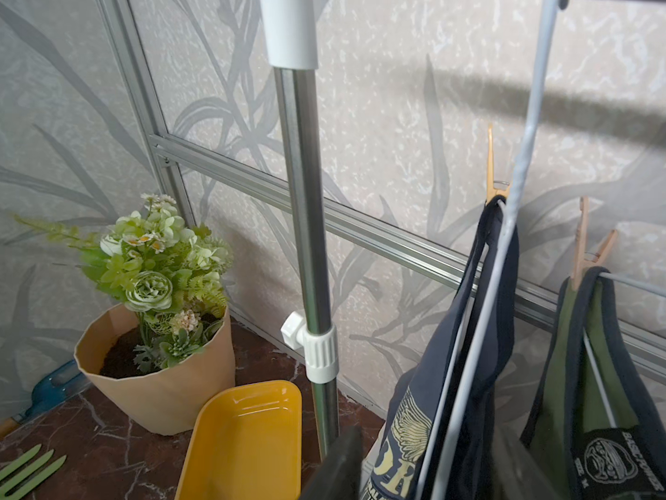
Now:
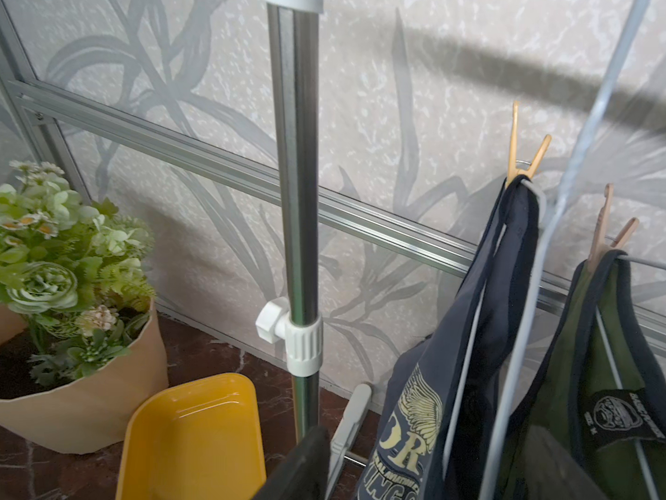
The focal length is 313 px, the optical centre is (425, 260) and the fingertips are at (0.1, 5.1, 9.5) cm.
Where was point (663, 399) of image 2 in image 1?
[659, 440]
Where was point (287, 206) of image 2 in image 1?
[298, 227]
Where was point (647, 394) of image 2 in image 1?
[641, 434]
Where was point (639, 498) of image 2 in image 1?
out of view
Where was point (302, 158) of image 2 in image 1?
[309, 186]
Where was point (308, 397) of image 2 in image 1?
[326, 405]
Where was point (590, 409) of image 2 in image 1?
[581, 454]
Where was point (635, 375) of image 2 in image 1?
[627, 410]
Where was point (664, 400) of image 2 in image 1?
[660, 441]
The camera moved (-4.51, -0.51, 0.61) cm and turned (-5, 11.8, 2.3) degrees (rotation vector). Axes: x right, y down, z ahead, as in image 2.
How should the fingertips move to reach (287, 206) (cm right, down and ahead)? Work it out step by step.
Same point in image 1: (298, 227)
Lens distortion: small
Corrected for the turn = (298, 227) rotated by (5, -11.8, -2.3) degrees = (210, 201)
Parallax in x = 210 − 287 = -77 px
Pixels from centre = 210 − 425 = -215 px
Depth = (focal length × move right − pixels from centre × move ahead) ÷ parallax = (313 × (-4.51) − (-215) × 0.61) ÷ (-77) = (-1411.63 − (-131.15)) ÷ (-77) = -1280.48 ÷ (-77) = 16.6 cm
Right of the camera ≈ -7.3 cm
Down from the camera ≈ -2.7 cm
Offset = (right, down, depth) − fingertips = (-7.3, -2.7, 16.6) − (0.1, 5.1, 9.5) = (-7.4, -7.8, 7.1) cm
Between the fingers? no
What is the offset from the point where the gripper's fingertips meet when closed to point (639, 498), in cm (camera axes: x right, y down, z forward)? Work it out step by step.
Same point in image 1: out of view, so can't triangulate
Depth ≈ 16.6 cm
Right of the camera ≈ 11.4 cm
Down from the camera ≈ 11.8 cm
Offset = (right, down, depth) − fingertips = (11.4, 11.8, 16.6) − (0.1, 5.1, 9.5) = (11.3, 6.7, 7.1) cm
Between the fingers? no
